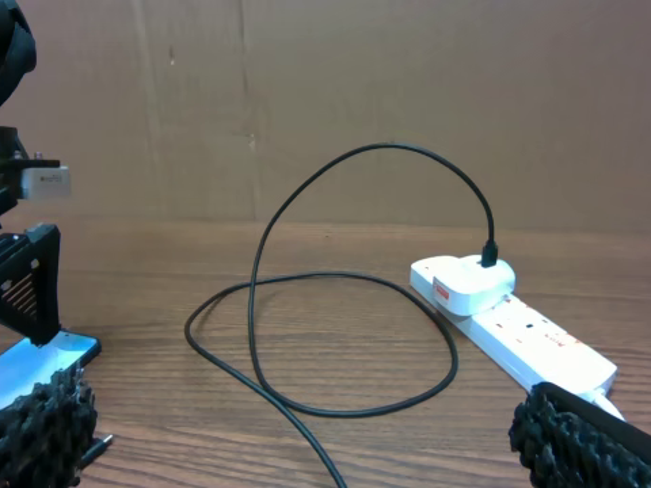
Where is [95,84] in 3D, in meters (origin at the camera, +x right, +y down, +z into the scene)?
(-0.313, -0.217, 0.587)

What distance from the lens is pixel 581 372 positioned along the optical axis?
0.32 m

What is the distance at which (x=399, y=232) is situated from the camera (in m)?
0.60

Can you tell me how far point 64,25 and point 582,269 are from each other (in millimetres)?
710

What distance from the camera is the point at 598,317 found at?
424 mm

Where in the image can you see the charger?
(393,147)

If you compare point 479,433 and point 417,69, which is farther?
point 417,69

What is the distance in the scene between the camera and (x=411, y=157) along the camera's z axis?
0.59 meters

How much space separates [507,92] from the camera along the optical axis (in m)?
0.54

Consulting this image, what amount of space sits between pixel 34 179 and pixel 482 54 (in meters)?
0.48

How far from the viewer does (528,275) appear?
1.625 feet

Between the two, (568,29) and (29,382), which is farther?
(568,29)

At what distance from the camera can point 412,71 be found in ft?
1.77

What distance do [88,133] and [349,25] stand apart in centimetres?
39.3

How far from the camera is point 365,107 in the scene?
22.25 inches

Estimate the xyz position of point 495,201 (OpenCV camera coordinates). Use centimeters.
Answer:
(22.9, -5.8, 59.9)

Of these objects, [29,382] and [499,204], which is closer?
[29,382]

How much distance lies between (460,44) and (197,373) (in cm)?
46.4
